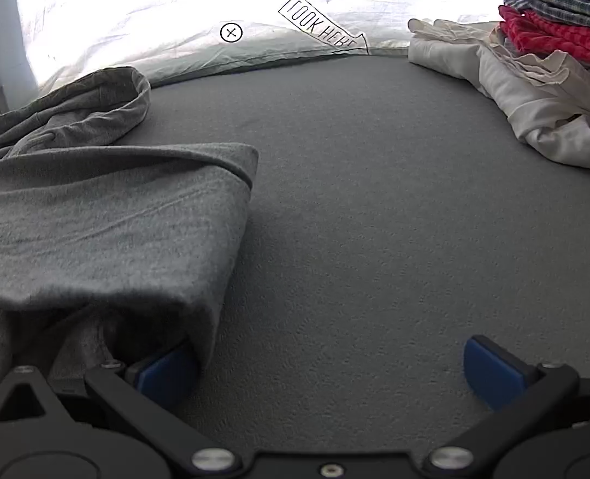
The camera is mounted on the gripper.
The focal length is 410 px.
(1) Find the depth of the dark grey felt table located at (382, 245). (in millimeters) Roughly is fine. Number only.
Solution: 202
(2) What's the distance to point (6, 276) from the camera position (millimeters)? Roughly is fine. Number only.
Solution: 110
(3) Straight-line distance, the dark grey felt table located at (382, 245) to point (505, 309) (millimeters)? Roughly is fine. Number only.
Solution: 69
(4) What distance is point (187, 281) from the camera at (millimeters)? Roughly is fine. Number only.
Solution: 110
(5) Which is farther away in this picture, point (11, 103) or point (505, 309)?
Solution: point (11, 103)
(6) Point (125, 266) is how far from the camera (millimeters)? Roughly is fine. Number only.
Solution: 115
(7) Point (155, 12) further away than point (493, 162)? Yes or no?
Solution: Yes.
(8) Report the point-to-point distance between point (125, 266) and point (11, 103). (in millimeters) Roughly is fine. Number only.
Solution: 501
